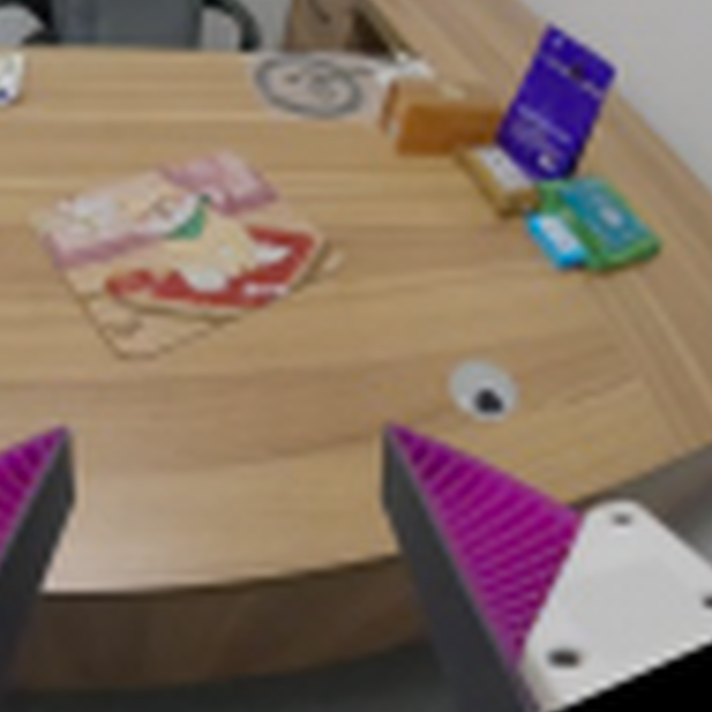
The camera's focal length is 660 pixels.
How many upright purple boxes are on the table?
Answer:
There is one upright purple box on the table.
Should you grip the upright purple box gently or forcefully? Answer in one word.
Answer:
Gently
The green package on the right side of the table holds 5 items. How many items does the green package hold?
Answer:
5 items
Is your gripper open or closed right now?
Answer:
It is open
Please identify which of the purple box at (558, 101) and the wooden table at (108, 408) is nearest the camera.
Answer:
The wooden table.
